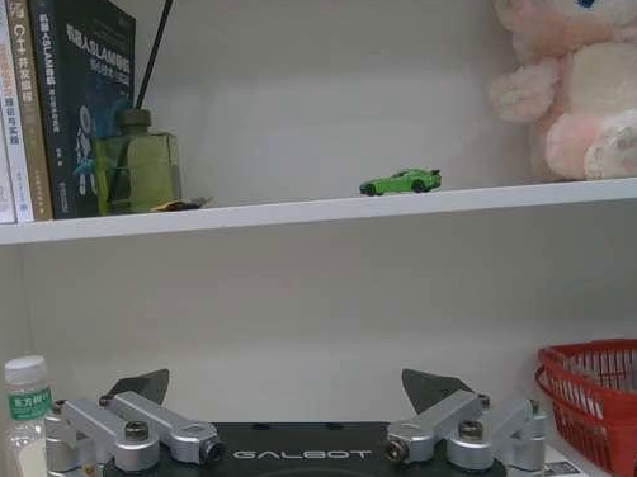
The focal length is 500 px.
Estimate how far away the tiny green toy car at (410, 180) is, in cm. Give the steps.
Actual span: about 7.7 cm
Opposite edges: (361, 184), (440, 179)
Apparent span = sqrt((440 - 361)^2 + (184 - 179)^2) = 79 px
Depth = focal length * actual span / apparent span = 500 * 7.7 / 79 = 48.7 cm
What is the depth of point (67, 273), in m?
0.711
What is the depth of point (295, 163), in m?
0.684
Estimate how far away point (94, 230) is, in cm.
46.3
